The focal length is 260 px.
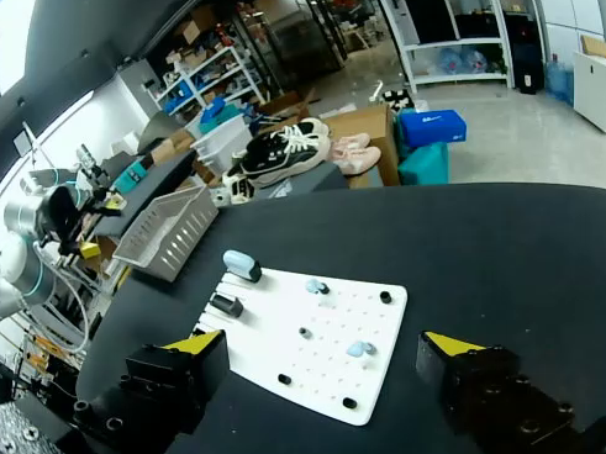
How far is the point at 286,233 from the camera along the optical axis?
446 mm

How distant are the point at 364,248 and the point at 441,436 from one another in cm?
25.2

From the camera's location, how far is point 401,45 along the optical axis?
2226 millimetres

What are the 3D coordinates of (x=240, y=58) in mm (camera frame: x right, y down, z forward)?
(-888, -2274, 2917)

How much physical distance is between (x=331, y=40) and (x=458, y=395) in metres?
5.16

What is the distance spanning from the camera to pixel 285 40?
139.54 inches

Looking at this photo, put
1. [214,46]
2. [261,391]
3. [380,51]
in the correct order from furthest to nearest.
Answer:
[380,51] → [214,46] → [261,391]

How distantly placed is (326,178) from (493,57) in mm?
2732

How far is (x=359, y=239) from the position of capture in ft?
1.18

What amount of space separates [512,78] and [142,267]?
3.29 metres

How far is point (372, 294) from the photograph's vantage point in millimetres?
283

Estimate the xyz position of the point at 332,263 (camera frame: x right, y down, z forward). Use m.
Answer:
(0.041, 0.050, 0.354)

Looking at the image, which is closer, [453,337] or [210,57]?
[453,337]

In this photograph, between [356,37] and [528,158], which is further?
[356,37]

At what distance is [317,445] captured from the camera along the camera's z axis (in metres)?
0.19

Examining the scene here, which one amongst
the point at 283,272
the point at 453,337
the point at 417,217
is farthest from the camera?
the point at 283,272

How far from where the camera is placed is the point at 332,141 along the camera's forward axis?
1.04 meters

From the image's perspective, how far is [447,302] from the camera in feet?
0.78

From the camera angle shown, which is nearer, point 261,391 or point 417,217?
point 261,391

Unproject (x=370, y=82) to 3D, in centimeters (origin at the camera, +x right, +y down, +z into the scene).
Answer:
(91.3, -206.5, 318.1)

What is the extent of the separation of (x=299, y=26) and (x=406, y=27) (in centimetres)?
231.4

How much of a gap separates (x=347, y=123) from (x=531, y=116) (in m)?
1.73

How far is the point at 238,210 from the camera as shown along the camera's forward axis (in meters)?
0.59
